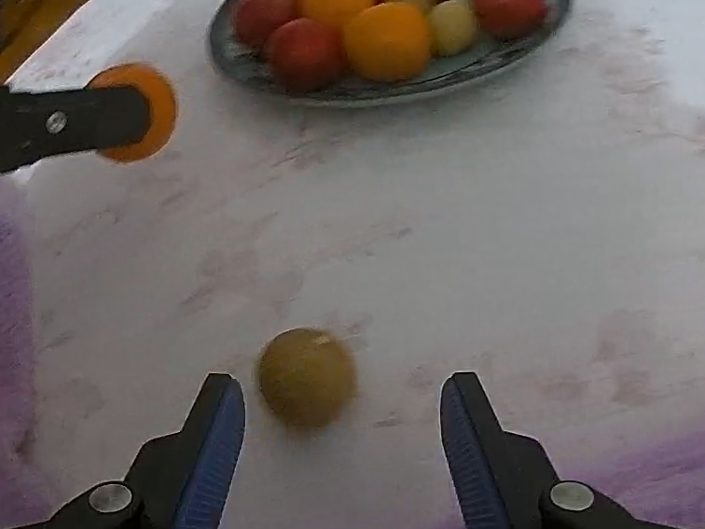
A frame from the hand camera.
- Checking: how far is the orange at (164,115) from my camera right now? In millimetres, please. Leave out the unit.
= 181
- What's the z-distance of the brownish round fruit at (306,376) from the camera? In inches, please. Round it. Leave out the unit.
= 5
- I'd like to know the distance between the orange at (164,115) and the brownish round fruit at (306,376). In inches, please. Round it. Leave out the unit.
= 4
